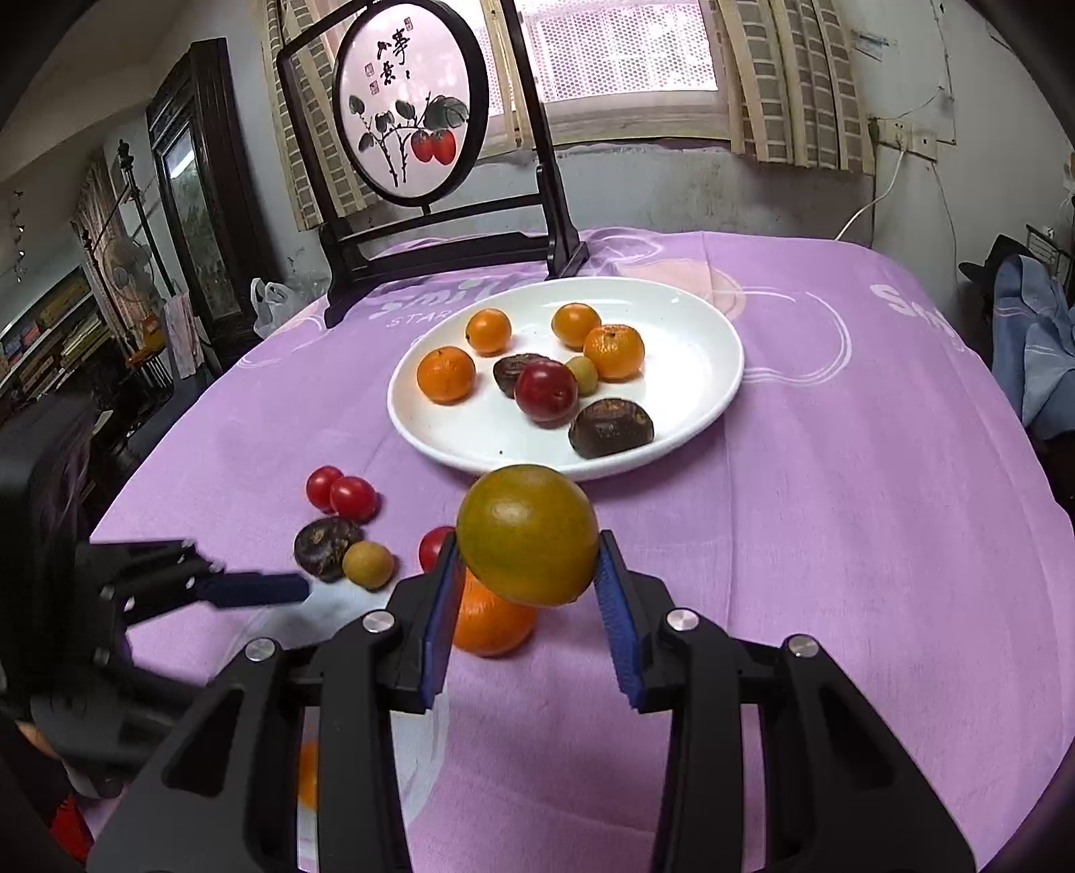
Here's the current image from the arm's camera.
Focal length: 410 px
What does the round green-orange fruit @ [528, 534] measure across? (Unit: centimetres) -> 3.7 cm
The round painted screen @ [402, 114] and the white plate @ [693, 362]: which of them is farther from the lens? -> the round painted screen
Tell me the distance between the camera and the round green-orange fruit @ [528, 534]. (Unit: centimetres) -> 9.7 cm
